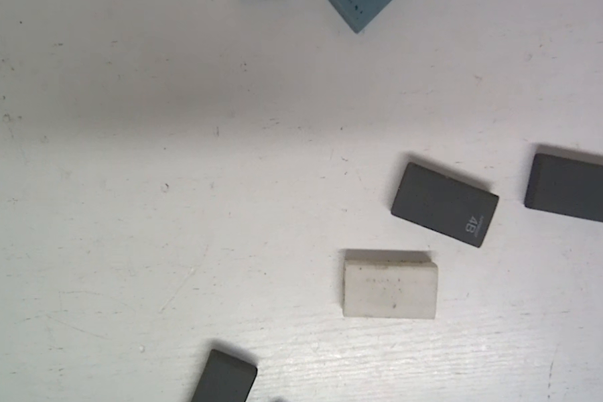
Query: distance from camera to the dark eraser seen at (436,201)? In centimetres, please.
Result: Around 21.1 centimetres
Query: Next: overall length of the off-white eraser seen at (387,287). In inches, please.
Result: Around 1.7 inches
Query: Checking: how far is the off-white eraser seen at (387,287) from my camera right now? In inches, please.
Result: Around 8.4 inches
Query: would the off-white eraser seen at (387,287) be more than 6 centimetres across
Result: No
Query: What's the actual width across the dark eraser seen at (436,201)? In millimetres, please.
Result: Around 24 millimetres
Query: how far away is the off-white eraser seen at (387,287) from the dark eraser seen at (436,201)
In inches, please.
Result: Around 1.7 inches
